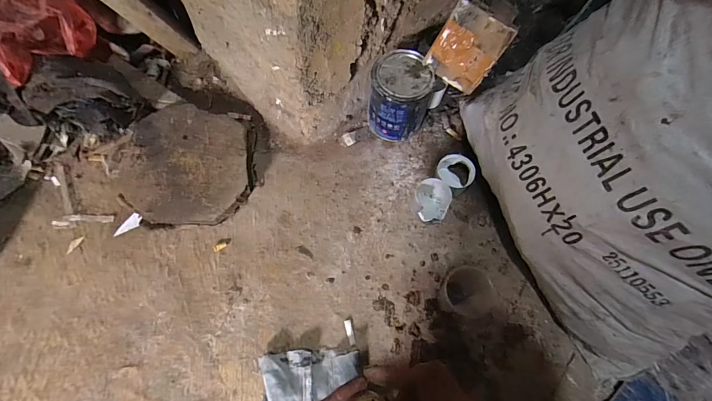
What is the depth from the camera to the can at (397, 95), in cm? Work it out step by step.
Edges: (400, 49), (400, 141)
Physical size across the view ≈ 16.7 cm
Size in the image = 141 − 49 = 92 px
Focal length ≈ 350 px
Distance = focal length × physical size / size in the image = 350 × 16.7 / 92 = 63.5 cm
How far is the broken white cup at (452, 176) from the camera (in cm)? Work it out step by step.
Edges: (436, 171), (476, 171)
Physical size across the view ≈ 7.2 cm
Size in the image = 476 − 436 = 40 px
Distance = focal length × physical size / size in the image = 350 × 7.2 / 40 = 63.0 cm
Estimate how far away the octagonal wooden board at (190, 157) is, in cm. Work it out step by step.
Edges: (113, 173), (250, 173)
Physical size across the view ≈ 23.9 cm
Size in the image = 250 − 113 = 137 px
Distance = focal length × physical size / size in the image = 350 × 23.9 / 137 = 61.1 cm
